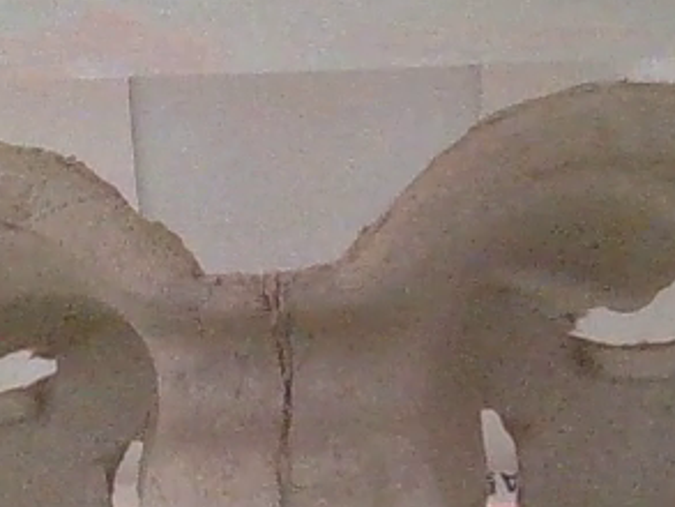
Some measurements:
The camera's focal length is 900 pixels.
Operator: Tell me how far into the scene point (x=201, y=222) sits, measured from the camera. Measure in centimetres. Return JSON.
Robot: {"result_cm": 19.3}
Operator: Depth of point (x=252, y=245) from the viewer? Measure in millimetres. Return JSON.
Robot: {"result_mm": 194}
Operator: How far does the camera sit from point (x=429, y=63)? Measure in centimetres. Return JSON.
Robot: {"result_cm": 18.5}
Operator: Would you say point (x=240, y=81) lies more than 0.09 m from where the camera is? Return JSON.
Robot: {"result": true}
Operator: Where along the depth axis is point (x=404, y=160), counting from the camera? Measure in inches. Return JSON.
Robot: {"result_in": 7.5}
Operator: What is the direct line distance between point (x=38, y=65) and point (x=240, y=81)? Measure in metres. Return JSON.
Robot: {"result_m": 0.041}
